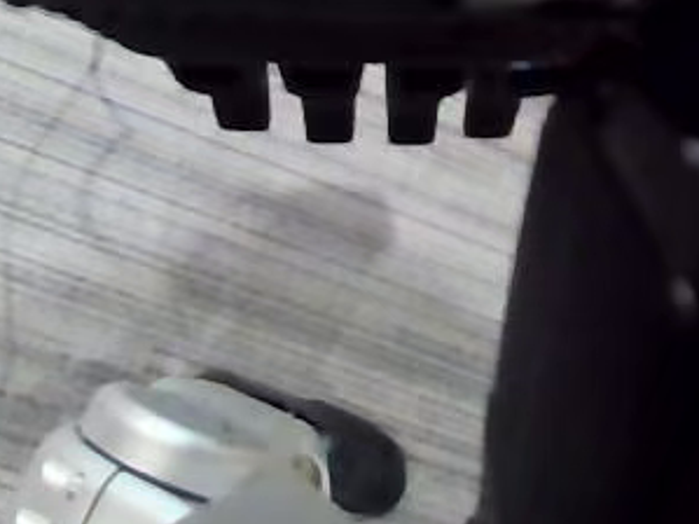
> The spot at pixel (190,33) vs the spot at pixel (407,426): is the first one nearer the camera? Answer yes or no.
Yes.
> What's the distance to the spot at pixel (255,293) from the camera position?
0.547 m.
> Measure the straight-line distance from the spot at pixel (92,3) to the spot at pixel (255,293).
0.488 m.
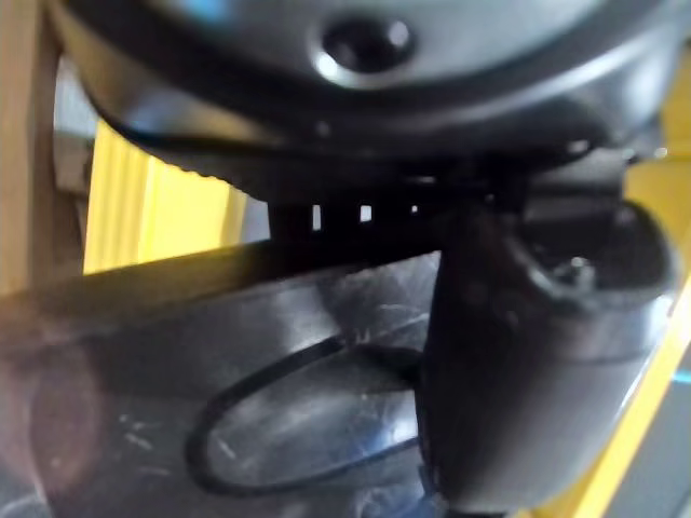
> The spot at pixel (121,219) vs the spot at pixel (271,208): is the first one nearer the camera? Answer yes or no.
No.
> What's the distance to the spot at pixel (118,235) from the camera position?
0.290 m.
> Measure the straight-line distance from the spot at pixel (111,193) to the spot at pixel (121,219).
0.023 m.
